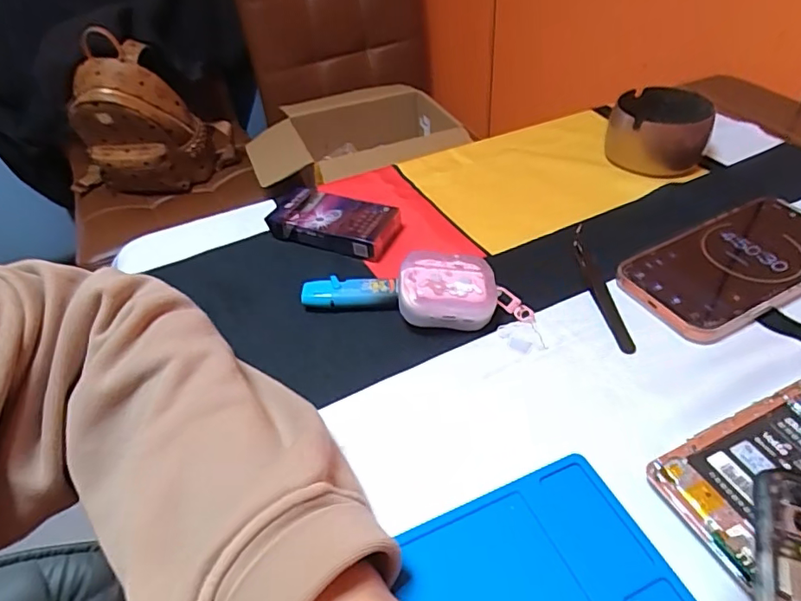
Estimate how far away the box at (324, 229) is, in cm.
44.4
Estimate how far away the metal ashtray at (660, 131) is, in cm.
48.8
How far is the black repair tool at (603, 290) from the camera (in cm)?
38.7
